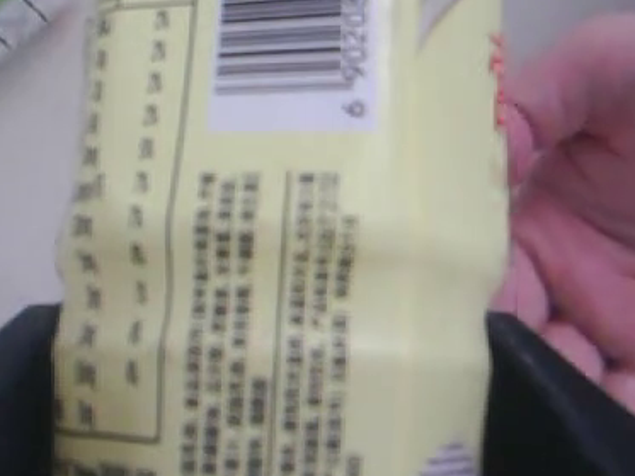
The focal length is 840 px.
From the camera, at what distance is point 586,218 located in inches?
7.92

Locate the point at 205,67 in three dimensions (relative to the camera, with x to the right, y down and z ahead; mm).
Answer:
(-12, -19, 90)

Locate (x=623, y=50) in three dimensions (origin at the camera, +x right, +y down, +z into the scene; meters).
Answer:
(0.062, -0.038, 0.171)

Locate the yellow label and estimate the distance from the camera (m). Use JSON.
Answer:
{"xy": [273, 204], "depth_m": 0.087}

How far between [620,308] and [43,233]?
178 mm

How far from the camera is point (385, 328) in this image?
0.089 meters

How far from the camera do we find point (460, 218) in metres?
0.094

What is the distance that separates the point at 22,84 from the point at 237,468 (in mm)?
220

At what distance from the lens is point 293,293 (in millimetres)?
88

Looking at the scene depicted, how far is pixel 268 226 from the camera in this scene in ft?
0.287

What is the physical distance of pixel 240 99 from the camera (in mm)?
89

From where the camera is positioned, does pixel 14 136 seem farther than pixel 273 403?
Yes

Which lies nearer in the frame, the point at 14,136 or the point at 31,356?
the point at 31,356

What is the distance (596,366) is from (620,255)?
0.027m

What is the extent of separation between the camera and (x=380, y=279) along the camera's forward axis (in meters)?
0.089

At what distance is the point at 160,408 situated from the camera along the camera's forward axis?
90 millimetres
